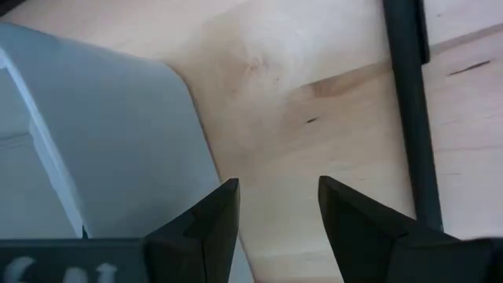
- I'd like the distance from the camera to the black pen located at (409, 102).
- about 10.4 cm
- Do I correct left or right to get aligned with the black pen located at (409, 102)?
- right
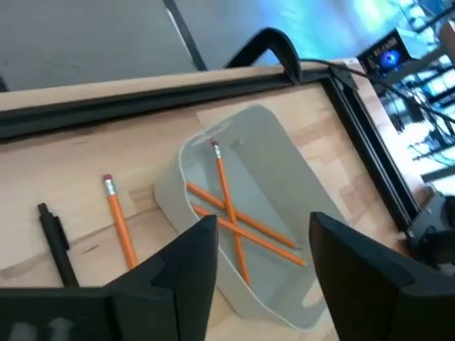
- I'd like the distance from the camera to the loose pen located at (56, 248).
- about 23.9 cm
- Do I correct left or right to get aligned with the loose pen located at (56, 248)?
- left
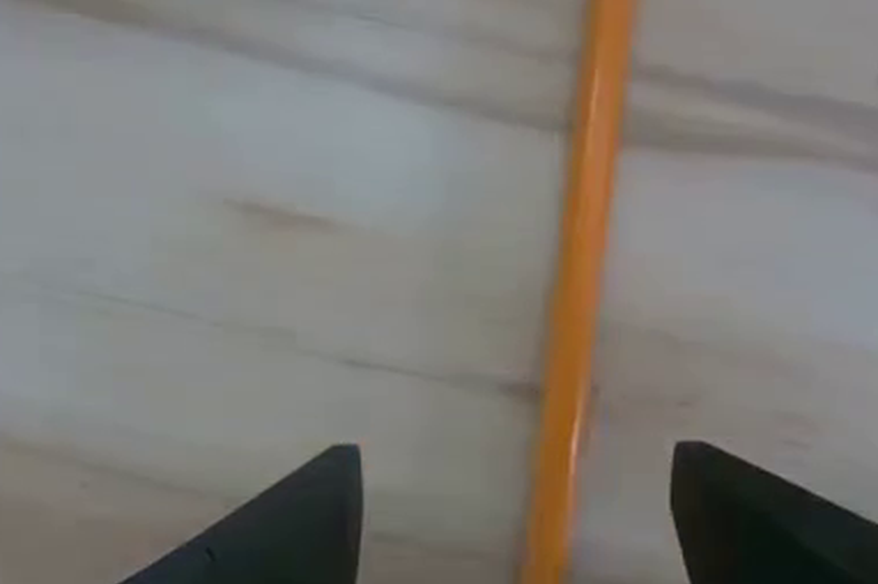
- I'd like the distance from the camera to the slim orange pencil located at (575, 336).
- about 13.0 cm
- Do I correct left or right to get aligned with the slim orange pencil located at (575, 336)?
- right
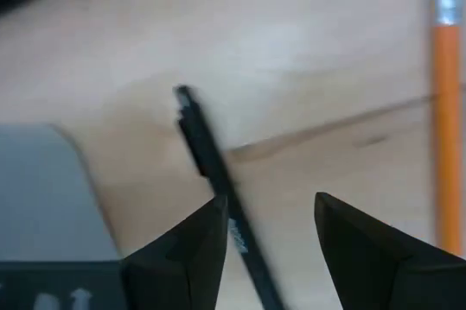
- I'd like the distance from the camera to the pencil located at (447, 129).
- about 11.0 cm
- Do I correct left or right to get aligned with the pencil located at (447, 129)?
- right
